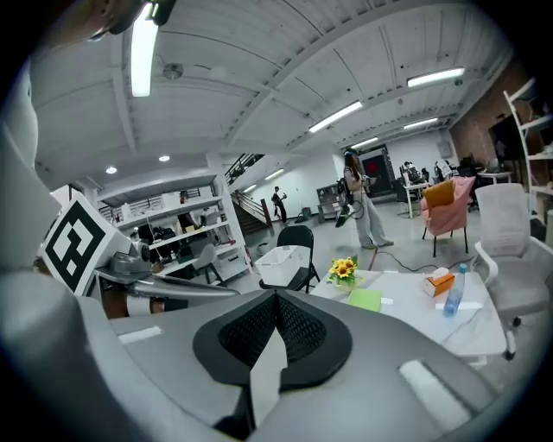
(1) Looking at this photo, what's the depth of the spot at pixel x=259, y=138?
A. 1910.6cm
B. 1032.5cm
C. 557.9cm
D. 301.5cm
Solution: D
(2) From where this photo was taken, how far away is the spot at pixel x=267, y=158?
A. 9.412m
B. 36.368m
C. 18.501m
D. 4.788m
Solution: D
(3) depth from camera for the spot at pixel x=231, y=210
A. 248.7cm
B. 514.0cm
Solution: A
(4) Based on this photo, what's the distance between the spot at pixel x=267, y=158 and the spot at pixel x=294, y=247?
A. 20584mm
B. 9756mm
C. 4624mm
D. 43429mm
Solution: C
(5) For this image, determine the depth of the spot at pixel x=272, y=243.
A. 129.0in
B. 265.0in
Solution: A
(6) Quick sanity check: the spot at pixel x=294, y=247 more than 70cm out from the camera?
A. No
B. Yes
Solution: B
